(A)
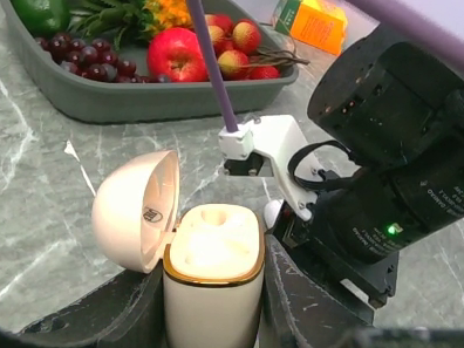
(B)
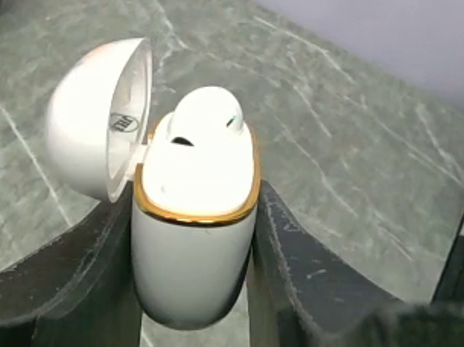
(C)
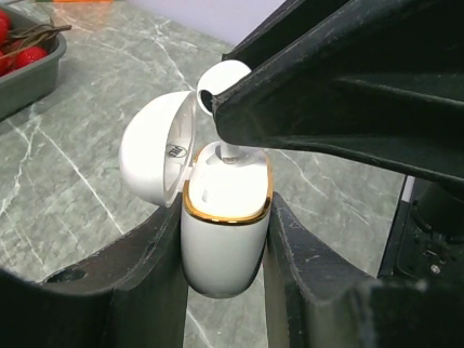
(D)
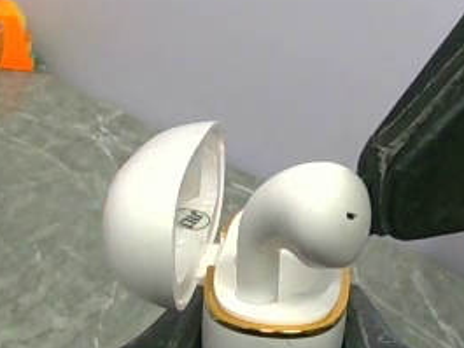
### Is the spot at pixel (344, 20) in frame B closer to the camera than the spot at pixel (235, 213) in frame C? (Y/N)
N

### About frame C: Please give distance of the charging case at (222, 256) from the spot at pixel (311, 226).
367 mm

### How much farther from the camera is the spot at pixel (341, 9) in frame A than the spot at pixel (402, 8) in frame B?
194 mm

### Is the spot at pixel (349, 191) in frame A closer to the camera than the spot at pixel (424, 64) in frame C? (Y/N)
N

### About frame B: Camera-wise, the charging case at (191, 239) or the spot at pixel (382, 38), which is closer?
the charging case at (191, 239)

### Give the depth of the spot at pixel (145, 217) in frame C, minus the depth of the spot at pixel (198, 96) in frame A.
-94 mm

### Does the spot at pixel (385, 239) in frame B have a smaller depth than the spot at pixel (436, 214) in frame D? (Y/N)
N

